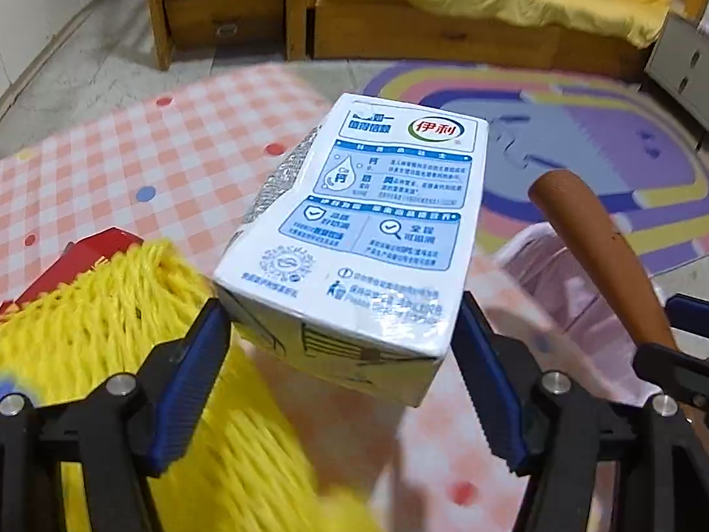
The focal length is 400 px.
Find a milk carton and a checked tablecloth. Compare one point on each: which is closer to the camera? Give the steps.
Milk carton: at (353, 248), depth ~ 10.6 cm
Checked tablecloth: at (64, 183), depth ~ 25.6 cm
Depths: 10.6 < 25.6
Closer: milk carton
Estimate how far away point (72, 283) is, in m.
0.157
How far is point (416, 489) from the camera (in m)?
0.143
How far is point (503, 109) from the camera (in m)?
1.142
